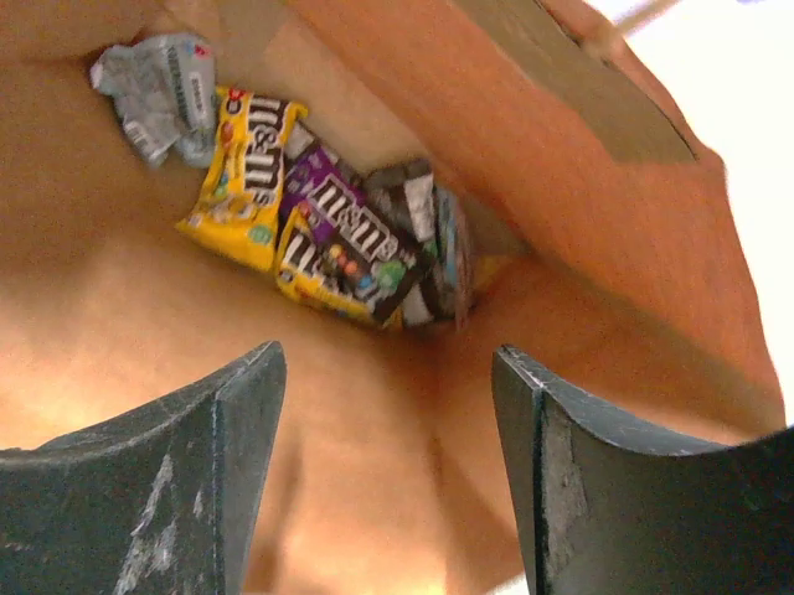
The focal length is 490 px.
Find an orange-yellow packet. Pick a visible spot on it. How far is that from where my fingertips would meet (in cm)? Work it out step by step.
Where the fingertips would meet: at (396, 349), depth ~ 14.9 cm
Orange-yellow packet: at (232, 220), depth ~ 31.2 cm
Forward = object depth - fingertip depth = 31.2 - 14.9 = 16.3 cm
Right of the fingertips ~ -10.8 cm
Down from the fingertips ~ -6.4 cm
Total distance = sqrt(forward**2 + right**2 + down**2) = sqrt(16.3**2 + (-10.8)**2 + (-6.4)**2) = 20.6 cm
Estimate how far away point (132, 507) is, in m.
0.066
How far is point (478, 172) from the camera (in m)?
0.300
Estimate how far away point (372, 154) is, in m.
0.355
